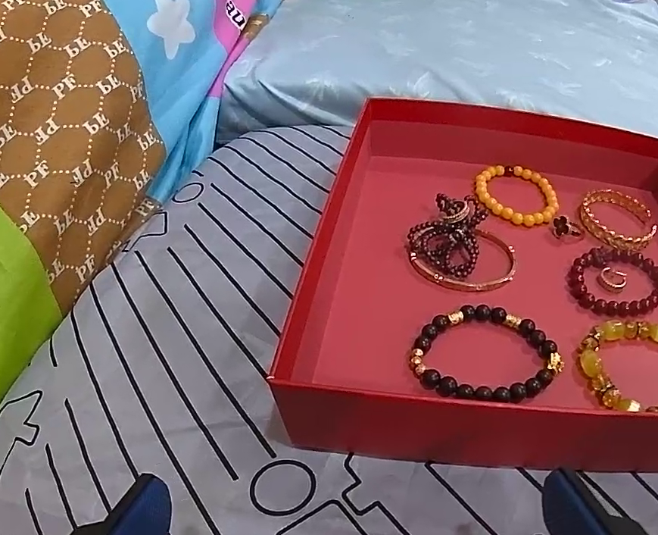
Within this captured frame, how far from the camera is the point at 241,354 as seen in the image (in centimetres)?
21.9

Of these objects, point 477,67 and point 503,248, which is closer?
point 503,248

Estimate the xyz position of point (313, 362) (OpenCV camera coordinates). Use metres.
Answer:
(-0.007, 0.042, 0.206)

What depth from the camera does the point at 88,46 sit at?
0.265 metres

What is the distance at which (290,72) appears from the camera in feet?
1.327

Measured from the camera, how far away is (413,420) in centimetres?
14.6

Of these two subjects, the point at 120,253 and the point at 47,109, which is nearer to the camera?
the point at 47,109

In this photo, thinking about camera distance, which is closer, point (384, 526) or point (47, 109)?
point (384, 526)

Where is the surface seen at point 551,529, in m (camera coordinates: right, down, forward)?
(0.055, 0.063, 0.092)

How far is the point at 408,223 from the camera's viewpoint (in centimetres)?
28.2

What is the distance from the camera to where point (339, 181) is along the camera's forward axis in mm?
237

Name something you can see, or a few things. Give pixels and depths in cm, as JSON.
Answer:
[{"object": "red tray", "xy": [542, 433], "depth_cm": 13.9}]

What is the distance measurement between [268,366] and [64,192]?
16.6 cm

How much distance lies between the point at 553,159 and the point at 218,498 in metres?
0.309

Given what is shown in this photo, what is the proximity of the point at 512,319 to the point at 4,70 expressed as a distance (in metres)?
0.327

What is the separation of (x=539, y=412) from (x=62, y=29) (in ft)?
1.136

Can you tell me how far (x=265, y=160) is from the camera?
1.172ft

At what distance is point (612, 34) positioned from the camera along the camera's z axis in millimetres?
574
